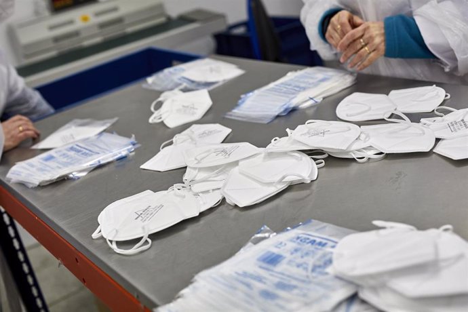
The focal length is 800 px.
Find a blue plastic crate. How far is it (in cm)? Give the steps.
Location: (110, 76)
Endpoints: (45, 98), (199, 55)
Span in the image = √((199 - 45)² + (98 - 55)²) = 160 px
Actual span ≈ 47.3 cm
Depth = focal length · actual span / span in the image = 800 · 47.3 / 160 = 236.5 cm
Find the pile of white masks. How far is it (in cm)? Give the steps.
Location: (150, 216)
Endpoints: (91, 236), (219, 191)
Span in the image = √((219 - 91)² + (236 - 191)²) = 136 px
Actual span ≈ 22.7 cm
Depth = focal length · actual span / span in the image = 800 · 22.7 / 136 = 133.5 cm
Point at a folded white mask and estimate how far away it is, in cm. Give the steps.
Location: (393, 252)
Endpoints: (333, 263), (462, 240)
Span in the image = √((462 - 333)² + (263 - 240)²) = 131 px
Actual span ≈ 18.0 cm
Depth = focal length · actual span / span in the image = 800 · 18.0 / 131 = 109.9 cm
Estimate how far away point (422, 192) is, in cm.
128.0
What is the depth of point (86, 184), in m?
1.527
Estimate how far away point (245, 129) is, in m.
1.610
